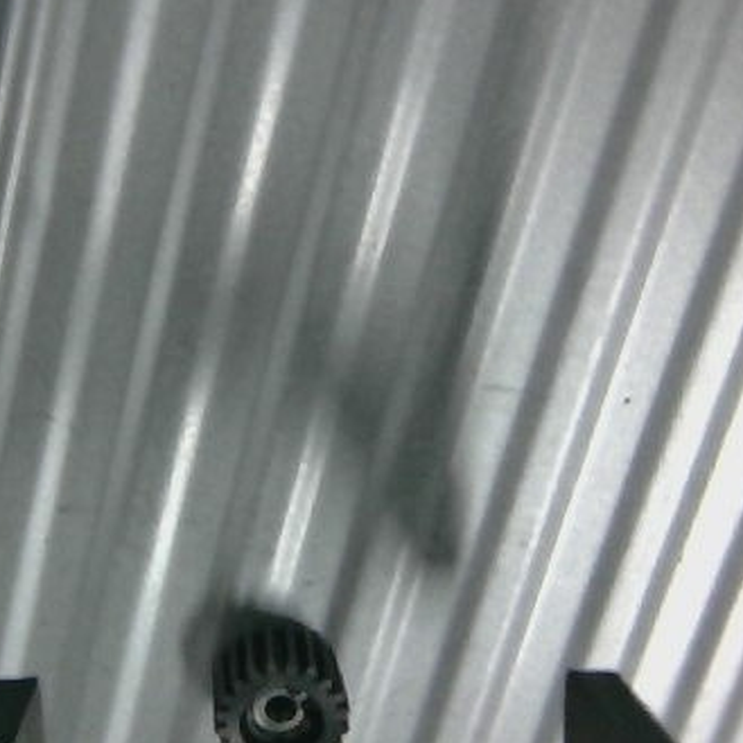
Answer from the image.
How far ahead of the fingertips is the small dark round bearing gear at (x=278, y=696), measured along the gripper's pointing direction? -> In the pointing direction, the distance still to close between the jaws and the small dark round bearing gear at (x=278, y=696) is 0.4 inches.
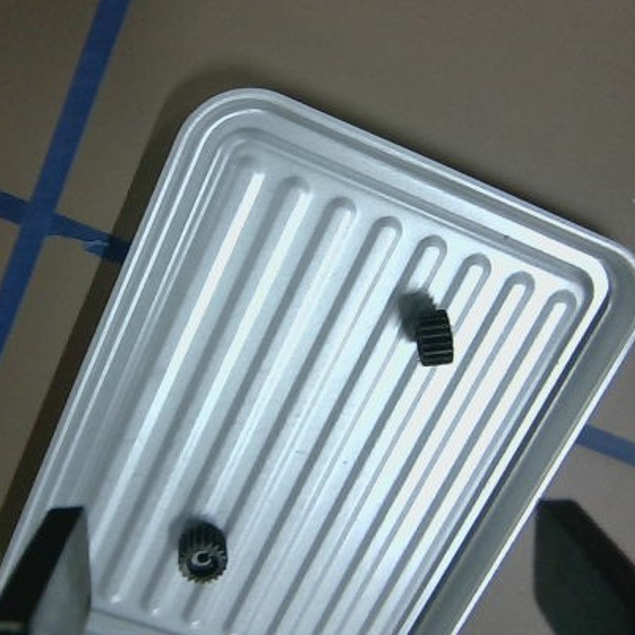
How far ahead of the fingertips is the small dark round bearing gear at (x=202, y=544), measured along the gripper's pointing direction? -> In the pointing direction, the distance still to close between the jaws and the small dark round bearing gear at (x=202, y=544) is 5.6 inches.
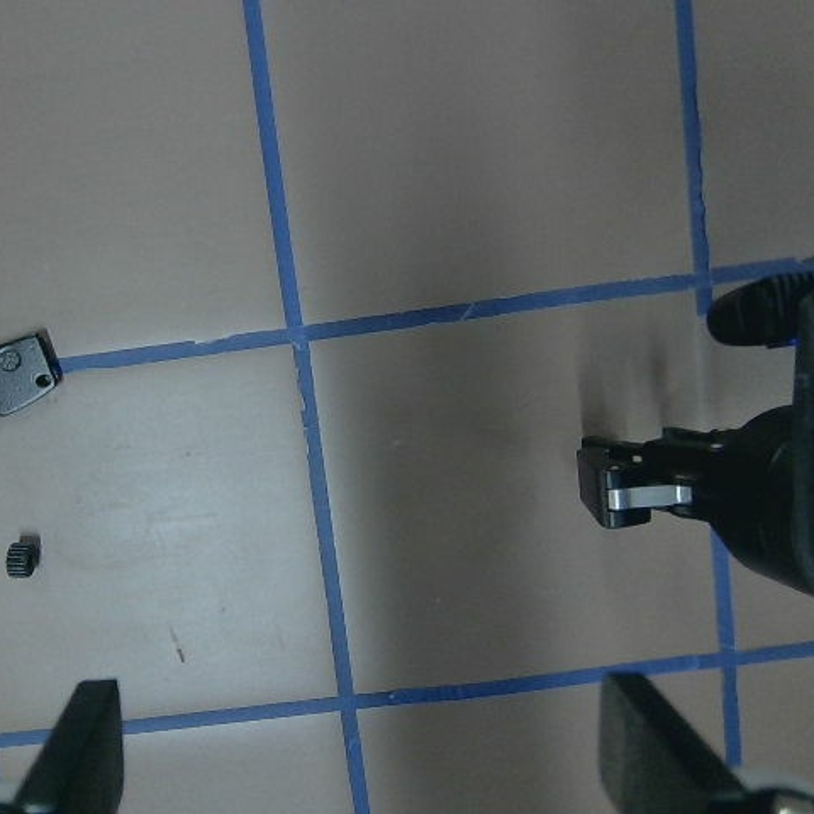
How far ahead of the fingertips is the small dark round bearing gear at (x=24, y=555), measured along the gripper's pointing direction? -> In the pointing direction, the distance still to close between the jaws and the small dark round bearing gear at (x=24, y=555) is 12.6 inches.
